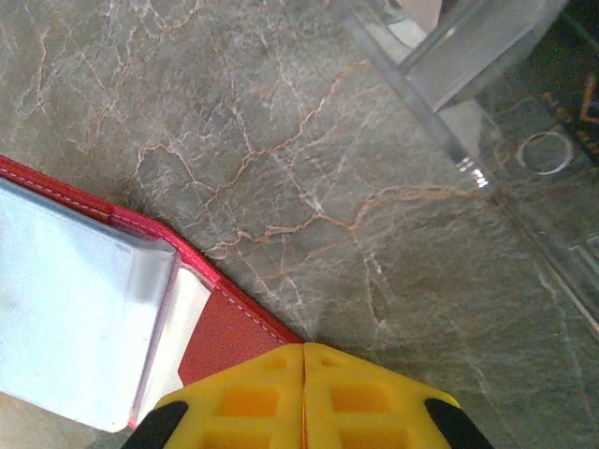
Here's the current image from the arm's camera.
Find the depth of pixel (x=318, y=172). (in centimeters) Somewhere near 8.3cm.
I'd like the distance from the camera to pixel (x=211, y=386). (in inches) It's about 2.7in away.
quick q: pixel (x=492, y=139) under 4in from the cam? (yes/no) Yes.
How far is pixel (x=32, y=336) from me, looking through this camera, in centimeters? Roughly 13.0cm.
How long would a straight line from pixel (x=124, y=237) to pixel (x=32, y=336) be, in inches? approx 2.4in
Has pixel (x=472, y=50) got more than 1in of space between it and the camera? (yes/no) Yes.
